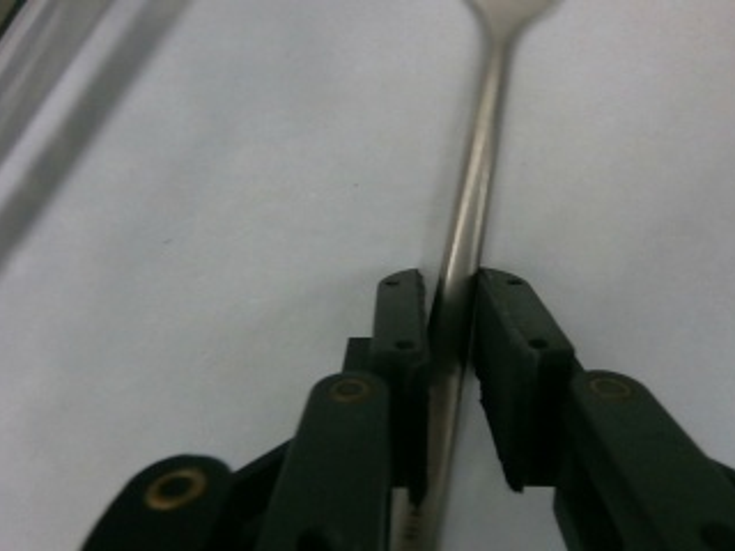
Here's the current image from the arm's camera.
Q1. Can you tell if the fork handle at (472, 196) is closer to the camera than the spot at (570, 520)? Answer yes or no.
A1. no

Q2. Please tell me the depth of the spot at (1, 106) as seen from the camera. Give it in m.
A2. Around 0.112 m.

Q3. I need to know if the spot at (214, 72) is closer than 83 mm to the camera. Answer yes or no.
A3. no

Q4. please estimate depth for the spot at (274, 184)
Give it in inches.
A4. 4.3 in, roughly.

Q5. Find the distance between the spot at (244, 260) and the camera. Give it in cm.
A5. Looks like 11.0 cm.

